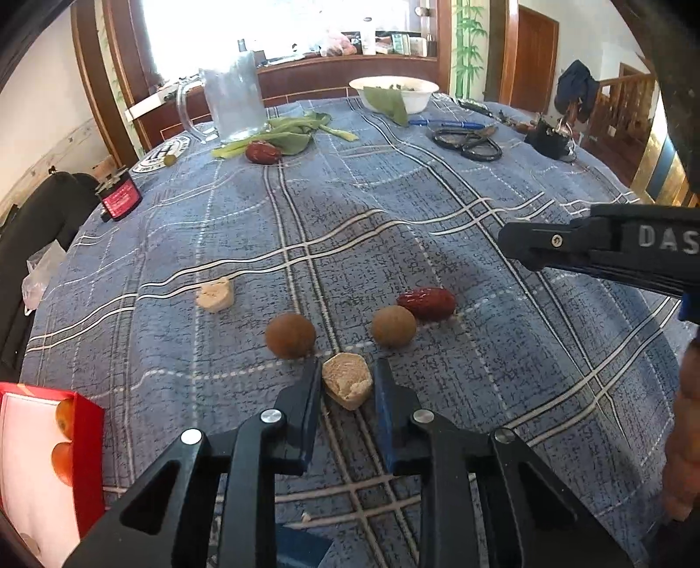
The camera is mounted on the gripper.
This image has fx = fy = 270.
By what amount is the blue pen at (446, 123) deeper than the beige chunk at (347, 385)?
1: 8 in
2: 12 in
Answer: 1
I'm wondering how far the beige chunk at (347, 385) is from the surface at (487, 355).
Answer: 3 in
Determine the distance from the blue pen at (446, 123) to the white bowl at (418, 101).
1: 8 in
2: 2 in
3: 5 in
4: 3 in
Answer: 2
